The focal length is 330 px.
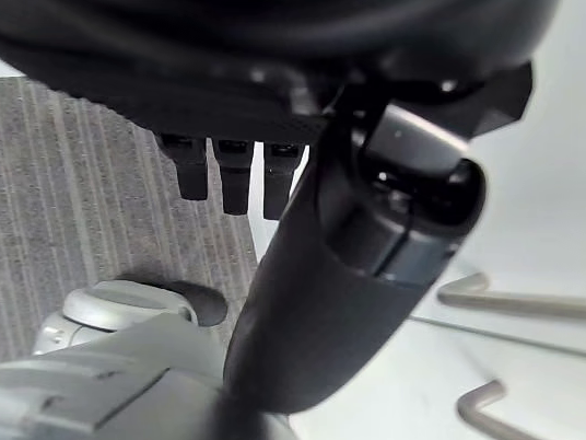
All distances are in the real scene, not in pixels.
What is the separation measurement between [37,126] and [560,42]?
25.53 inches

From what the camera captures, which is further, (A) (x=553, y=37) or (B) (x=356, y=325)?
(A) (x=553, y=37)

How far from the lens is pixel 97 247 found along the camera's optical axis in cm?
54.1

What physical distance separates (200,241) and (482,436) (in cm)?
49.7

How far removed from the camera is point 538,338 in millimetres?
154

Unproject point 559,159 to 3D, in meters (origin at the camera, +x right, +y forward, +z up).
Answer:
(0.102, 0.129, 0.023)

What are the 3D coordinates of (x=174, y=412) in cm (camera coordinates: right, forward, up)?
(-3.4, 9.5, -5.5)

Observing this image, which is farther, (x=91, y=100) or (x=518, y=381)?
(x=518, y=381)

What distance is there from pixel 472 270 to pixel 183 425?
0.16 metres

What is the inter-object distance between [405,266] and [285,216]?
0.02m

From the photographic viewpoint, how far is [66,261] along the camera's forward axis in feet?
1.72

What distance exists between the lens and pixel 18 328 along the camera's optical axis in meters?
0.50

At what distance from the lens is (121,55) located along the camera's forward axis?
49mm

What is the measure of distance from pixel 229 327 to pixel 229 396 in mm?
545

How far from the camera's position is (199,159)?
0.13 meters

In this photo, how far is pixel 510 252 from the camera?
0.16 metres

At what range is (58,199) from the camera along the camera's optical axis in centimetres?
52.6

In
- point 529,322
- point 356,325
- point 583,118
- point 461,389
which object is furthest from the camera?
point 461,389

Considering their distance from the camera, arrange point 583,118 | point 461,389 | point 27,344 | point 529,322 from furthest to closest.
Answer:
point 27,344 → point 461,389 → point 529,322 → point 583,118

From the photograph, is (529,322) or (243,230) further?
(243,230)

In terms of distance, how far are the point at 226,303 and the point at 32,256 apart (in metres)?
0.31

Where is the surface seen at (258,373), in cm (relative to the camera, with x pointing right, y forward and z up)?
(-0.8, 8.1, -3.7)

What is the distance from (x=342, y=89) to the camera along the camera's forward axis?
54 millimetres
